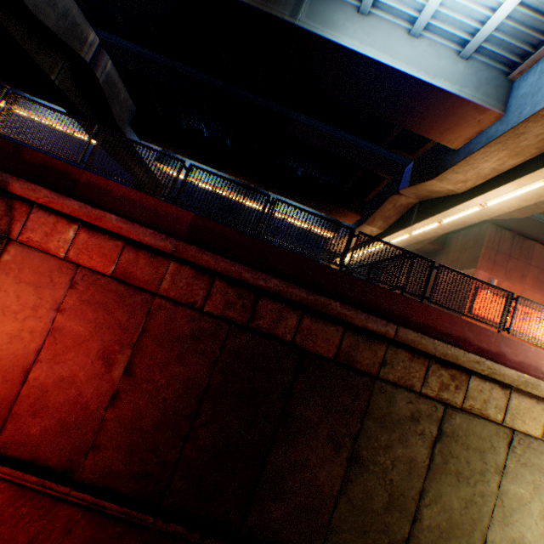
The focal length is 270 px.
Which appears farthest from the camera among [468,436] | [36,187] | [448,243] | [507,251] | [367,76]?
[448,243]

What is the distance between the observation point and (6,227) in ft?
21.8

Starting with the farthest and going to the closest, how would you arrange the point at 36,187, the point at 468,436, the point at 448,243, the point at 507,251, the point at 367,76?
the point at 448,243
the point at 507,251
the point at 367,76
the point at 468,436
the point at 36,187

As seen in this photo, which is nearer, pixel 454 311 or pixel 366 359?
pixel 366 359

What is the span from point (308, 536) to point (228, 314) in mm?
5710

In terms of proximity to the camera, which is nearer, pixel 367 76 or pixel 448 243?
pixel 367 76

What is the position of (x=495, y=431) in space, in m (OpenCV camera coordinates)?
(5.94, 4.25, 7.25)

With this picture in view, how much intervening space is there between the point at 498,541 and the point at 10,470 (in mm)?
11960

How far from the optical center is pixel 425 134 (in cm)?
1058

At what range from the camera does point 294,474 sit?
265 inches

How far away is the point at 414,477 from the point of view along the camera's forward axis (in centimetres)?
694

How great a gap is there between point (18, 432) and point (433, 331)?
34.8 ft

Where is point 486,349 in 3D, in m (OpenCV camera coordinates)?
(6.00, 2.17, 7.60)

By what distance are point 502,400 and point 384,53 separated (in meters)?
10.7

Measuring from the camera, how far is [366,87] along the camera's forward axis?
957 centimetres

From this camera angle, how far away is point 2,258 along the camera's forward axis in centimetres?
662

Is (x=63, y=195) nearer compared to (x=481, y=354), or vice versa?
(x=63, y=195)

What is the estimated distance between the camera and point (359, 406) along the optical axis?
6.99 m

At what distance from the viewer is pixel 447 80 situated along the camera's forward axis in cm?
866

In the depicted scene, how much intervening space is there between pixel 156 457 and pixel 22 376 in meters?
3.70

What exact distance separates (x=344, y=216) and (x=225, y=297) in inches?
633

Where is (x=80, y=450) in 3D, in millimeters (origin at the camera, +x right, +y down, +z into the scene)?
(-4492, 4174, 6375)

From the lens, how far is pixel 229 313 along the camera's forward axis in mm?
6906
